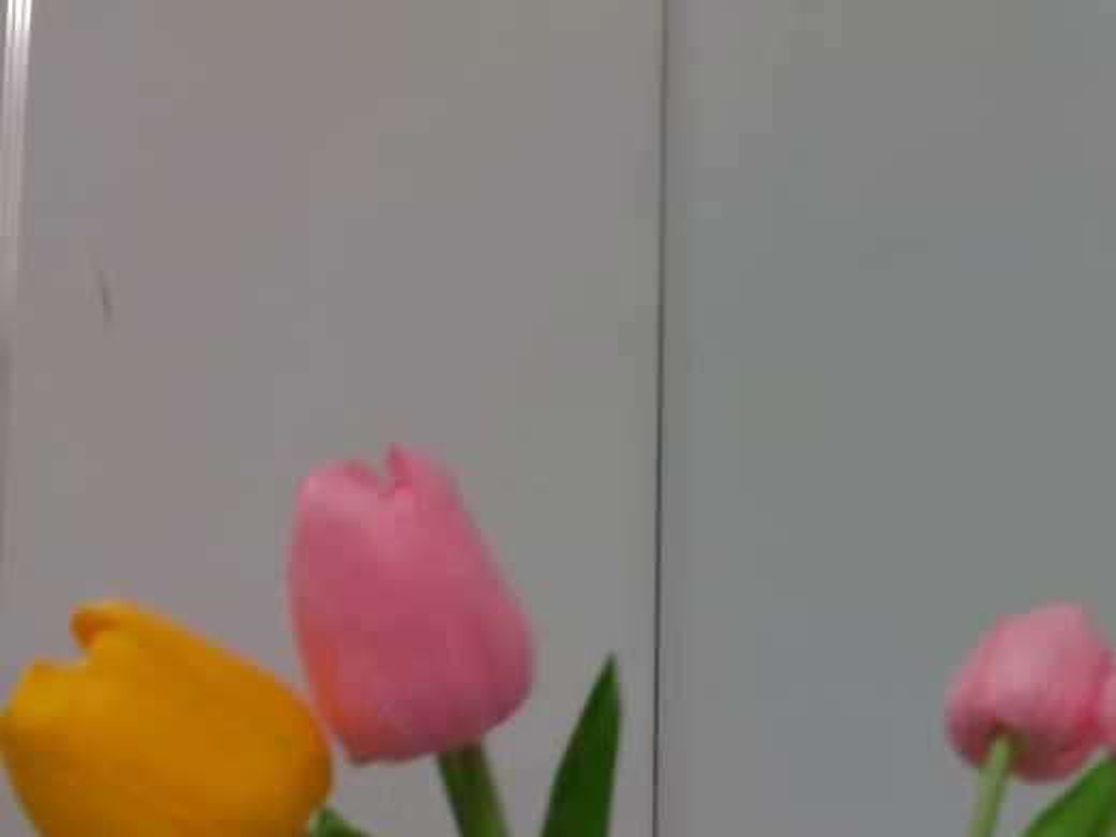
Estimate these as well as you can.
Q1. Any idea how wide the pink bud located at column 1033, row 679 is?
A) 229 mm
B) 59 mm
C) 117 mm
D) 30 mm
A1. D

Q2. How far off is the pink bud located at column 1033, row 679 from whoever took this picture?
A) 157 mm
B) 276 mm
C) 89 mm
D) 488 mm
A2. B

